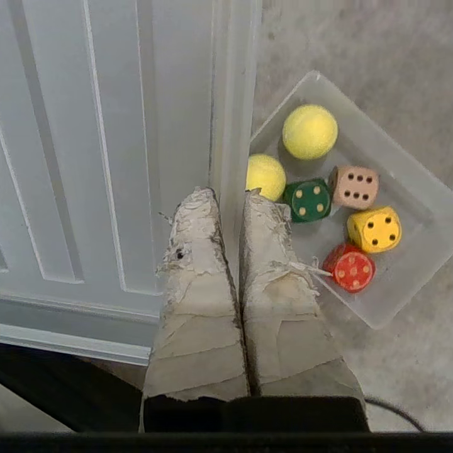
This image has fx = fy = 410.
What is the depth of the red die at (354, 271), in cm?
48.5
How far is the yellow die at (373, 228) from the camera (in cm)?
49.8
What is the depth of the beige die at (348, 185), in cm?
46.9
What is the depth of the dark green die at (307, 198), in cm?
49.2
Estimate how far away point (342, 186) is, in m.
0.480
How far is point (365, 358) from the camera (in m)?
0.548
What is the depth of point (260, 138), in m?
0.515
